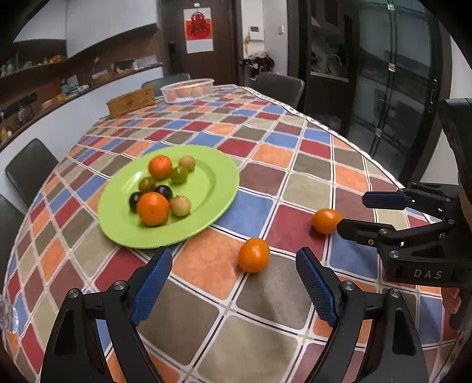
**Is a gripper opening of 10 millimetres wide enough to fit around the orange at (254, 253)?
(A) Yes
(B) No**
B

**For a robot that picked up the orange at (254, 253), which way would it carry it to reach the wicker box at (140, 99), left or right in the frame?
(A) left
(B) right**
A

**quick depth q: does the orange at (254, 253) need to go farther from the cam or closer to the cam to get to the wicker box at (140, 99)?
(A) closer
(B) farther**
B

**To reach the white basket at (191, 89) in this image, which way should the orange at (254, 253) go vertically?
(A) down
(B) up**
B

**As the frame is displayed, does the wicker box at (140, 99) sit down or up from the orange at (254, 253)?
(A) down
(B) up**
B

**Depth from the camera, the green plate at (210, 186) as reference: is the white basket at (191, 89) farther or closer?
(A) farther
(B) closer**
A

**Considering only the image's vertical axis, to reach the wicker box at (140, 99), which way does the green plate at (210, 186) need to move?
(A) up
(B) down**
A

